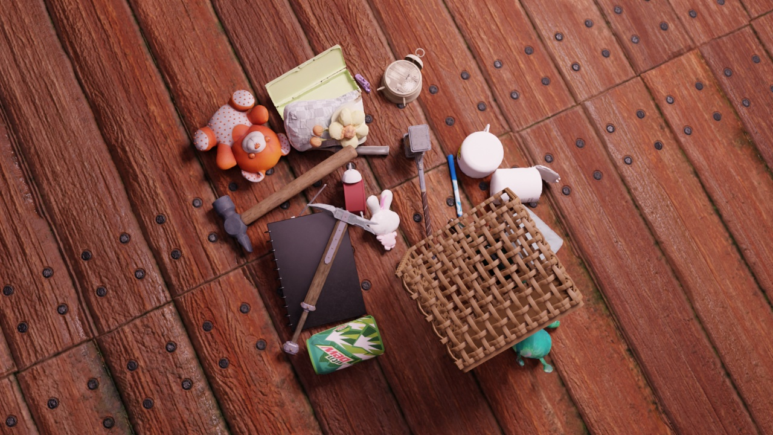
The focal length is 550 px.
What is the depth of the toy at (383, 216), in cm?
118.7
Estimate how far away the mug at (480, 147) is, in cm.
121.8
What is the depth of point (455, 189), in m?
1.224
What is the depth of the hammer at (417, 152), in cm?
119.2
